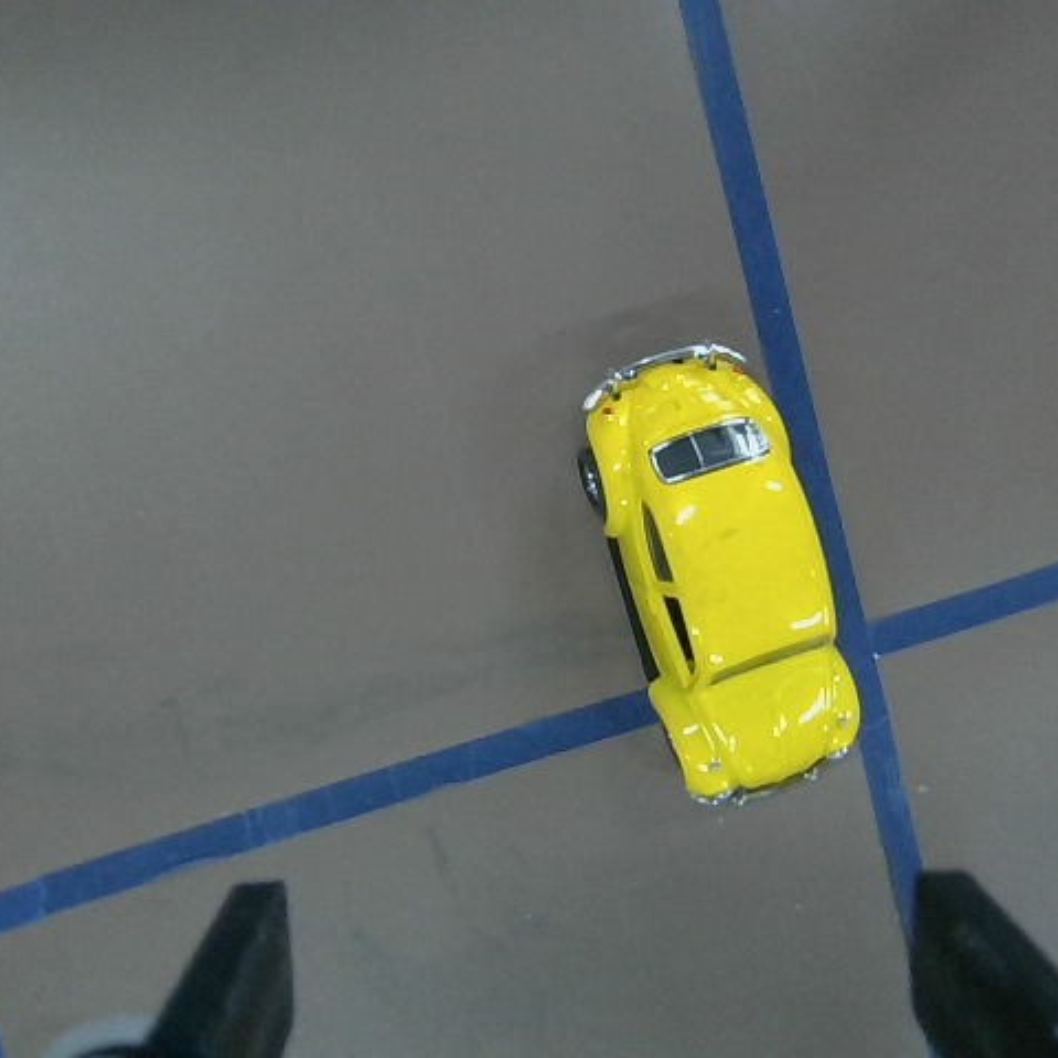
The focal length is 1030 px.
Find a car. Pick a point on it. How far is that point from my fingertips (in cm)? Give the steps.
Where the fingertips would meet: at (593, 898), depth ~ 16.0 cm
Car: at (693, 486), depth ~ 22.7 cm
Ahead = object depth - fingertip depth = 22.7 - 16.0 = 6.7 cm
Right of the fingertips ~ 2.7 cm
Down from the fingertips ~ -6.7 cm
Total distance = sqrt(ahead**2 + right**2 + down**2) = sqrt(6.7**2 + 2.7**2 + (-6.7)**2) = 9.9 cm
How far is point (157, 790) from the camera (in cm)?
25.1
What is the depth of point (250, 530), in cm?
24.8
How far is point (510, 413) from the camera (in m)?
0.254
